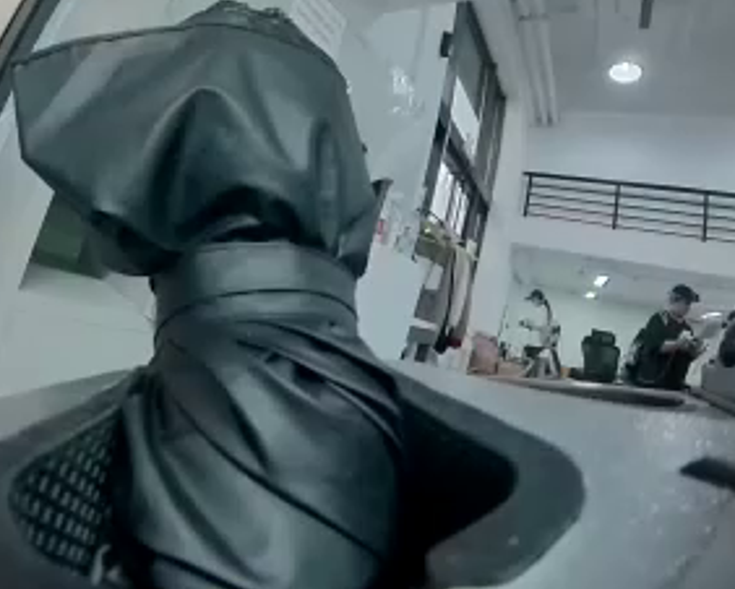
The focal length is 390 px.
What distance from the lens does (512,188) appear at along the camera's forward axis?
5313mm

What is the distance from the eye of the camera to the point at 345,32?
3.013 feet

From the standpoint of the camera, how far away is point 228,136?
0.287 feet

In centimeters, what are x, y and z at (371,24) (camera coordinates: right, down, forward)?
(8.9, -132.7, 169.9)

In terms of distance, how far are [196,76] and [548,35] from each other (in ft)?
16.52

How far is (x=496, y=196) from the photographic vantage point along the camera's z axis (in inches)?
206.79

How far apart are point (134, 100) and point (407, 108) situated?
4.651 ft

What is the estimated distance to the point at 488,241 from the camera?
17.298 feet

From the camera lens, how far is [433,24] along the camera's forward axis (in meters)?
2.38

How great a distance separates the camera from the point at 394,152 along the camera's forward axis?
4.332 feet

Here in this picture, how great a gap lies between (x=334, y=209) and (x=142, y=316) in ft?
2.23

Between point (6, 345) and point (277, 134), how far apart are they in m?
0.63

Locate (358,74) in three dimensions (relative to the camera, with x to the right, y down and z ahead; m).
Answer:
(0.000, -0.622, 1.024)

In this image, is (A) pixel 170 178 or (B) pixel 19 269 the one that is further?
(B) pixel 19 269

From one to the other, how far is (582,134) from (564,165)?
50.9cm

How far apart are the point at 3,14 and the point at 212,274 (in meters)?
1.36

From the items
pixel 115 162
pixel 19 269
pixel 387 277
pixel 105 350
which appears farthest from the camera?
pixel 387 277

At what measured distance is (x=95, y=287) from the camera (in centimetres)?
68.2

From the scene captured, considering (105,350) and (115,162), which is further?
(105,350)

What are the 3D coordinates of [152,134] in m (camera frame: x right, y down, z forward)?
(-0.052, -0.038, 0.081)

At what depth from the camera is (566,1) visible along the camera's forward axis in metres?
3.24

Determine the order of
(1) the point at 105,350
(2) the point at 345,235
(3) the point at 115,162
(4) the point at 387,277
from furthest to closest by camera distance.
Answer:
(4) the point at 387,277
(1) the point at 105,350
(2) the point at 345,235
(3) the point at 115,162
